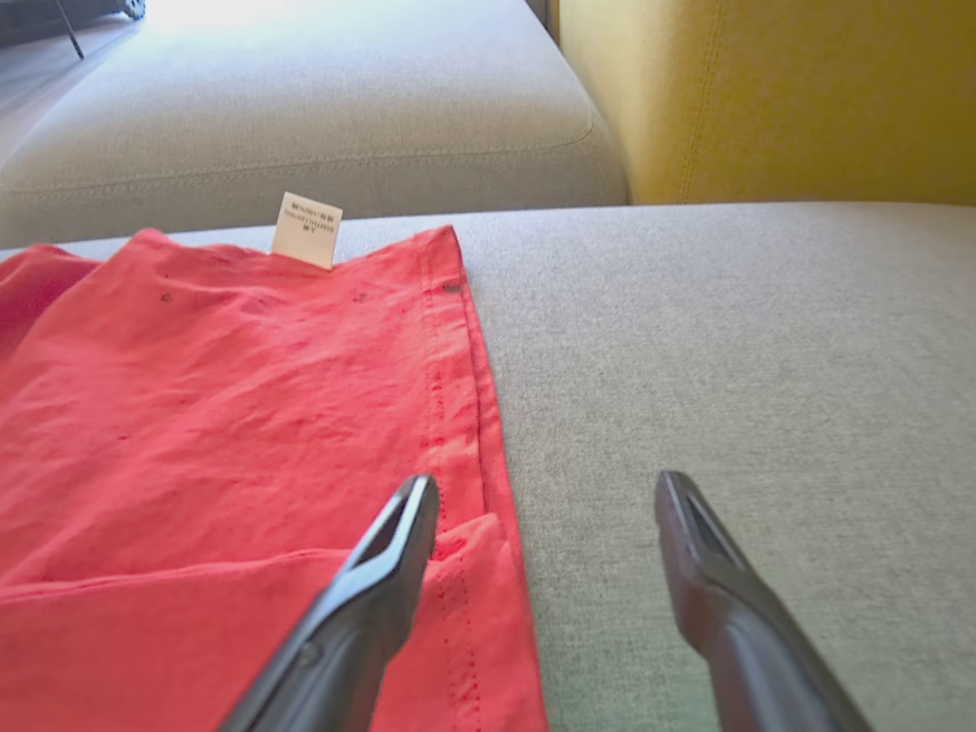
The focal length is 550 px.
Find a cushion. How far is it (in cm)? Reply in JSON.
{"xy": [388, 105], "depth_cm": 48.0}
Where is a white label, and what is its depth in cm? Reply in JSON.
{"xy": [308, 220], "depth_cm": 24.8}
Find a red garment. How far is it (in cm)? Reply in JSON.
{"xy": [135, 426], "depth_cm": 17.3}
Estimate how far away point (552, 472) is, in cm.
18.0
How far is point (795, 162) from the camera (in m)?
0.439
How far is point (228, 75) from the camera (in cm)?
52.6
